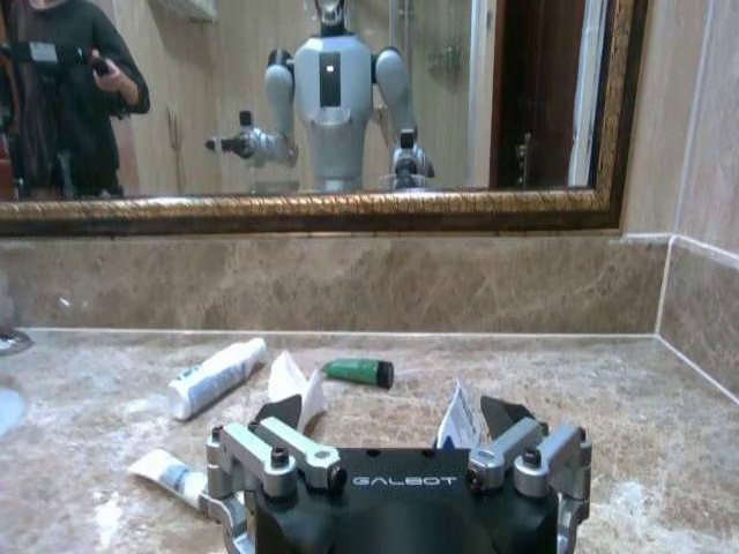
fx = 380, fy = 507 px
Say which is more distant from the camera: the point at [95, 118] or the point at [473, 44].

the point at [473, 44]

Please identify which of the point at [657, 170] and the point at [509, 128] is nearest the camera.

the point at [657, 170]

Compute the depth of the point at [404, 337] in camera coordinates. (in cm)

61.8 cm

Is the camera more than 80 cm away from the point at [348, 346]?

no

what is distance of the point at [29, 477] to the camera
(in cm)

38.0 cm

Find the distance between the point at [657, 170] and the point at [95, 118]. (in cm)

191.7 cm

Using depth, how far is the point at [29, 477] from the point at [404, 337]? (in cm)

47.5 cm

